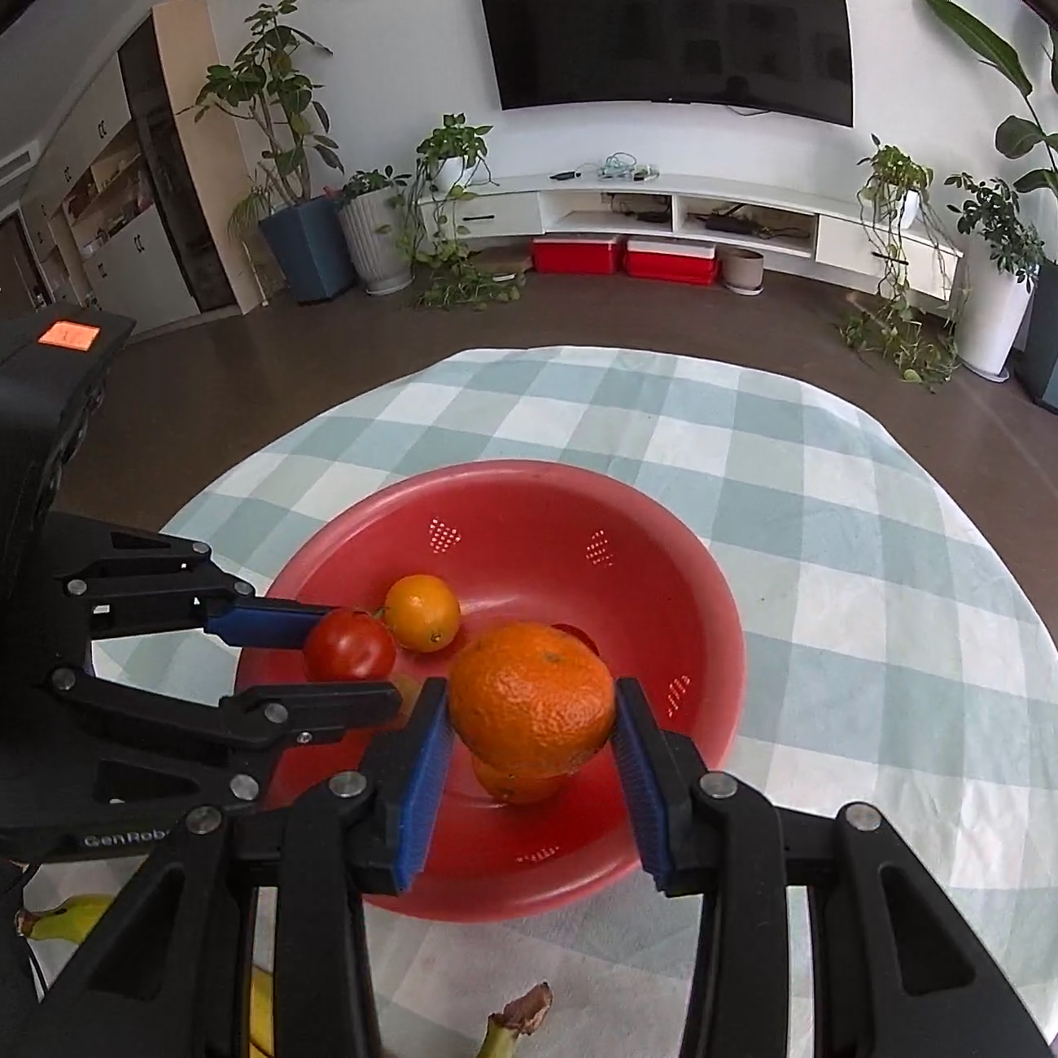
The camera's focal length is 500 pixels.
the orange at pixel (530, 699) width (inches):
1.4
Euclidean the orange at pixel (530, 699)–the red bowl at pixel (526, 541) (inches):
5.8
